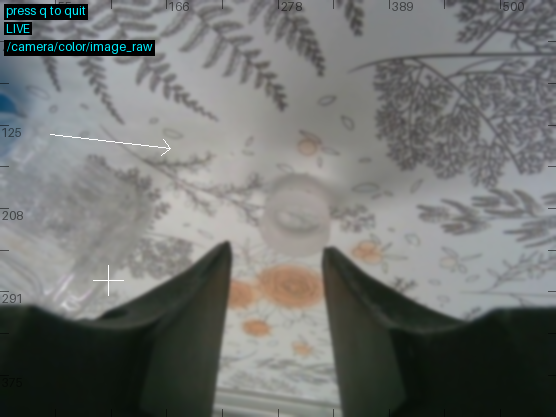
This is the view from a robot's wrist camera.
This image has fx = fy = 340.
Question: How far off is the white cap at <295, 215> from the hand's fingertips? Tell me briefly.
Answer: About 2.4 cm straight-line.

